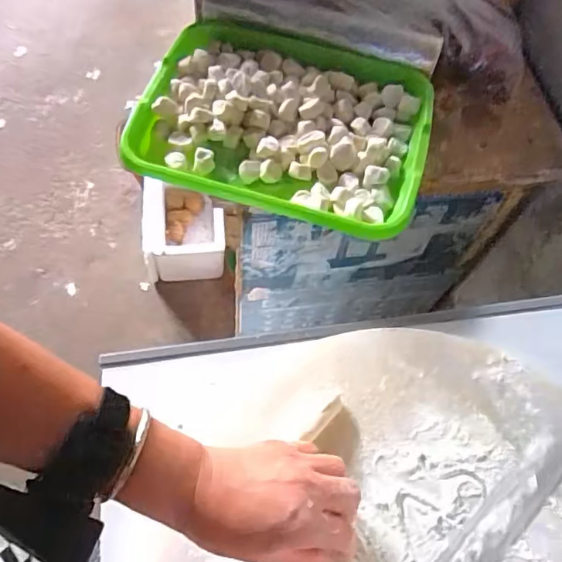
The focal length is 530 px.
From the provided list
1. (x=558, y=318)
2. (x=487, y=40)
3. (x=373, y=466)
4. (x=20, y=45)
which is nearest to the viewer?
(x=373, y=466)

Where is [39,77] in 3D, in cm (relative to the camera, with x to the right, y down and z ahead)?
(-80.0, -67.2, 167.0)

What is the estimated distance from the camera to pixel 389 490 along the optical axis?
452 millimetres

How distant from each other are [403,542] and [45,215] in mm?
1340

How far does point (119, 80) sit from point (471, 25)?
137.1cm

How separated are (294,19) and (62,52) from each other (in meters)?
1.439

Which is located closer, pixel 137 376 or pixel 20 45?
pixel 137 376

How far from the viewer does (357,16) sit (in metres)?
0.618

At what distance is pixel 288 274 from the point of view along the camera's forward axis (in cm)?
85.1

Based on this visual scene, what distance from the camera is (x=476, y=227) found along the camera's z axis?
2.585 feet

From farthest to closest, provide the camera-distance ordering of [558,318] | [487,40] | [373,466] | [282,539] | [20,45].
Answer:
[20,45], [487,40], [558,318], [373,466], [282,539]

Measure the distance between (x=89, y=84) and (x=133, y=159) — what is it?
135.1cm

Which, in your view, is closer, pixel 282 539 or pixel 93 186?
pixel 282 539

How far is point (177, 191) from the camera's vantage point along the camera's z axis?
141.9 cm

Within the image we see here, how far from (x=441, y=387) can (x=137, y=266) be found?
1.077 metres

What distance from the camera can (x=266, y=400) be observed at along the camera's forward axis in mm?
492

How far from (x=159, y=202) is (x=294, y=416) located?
0.878 m

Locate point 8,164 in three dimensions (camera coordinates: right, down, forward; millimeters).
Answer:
(-809, -347, 1519)

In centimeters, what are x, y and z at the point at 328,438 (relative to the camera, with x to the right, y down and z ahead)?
(4.0, 13.2, 46.0)

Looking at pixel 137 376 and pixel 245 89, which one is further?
pixel 245 89

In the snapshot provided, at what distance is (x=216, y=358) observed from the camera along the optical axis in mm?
509

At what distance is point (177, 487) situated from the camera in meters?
0.361

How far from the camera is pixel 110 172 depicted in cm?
152.5
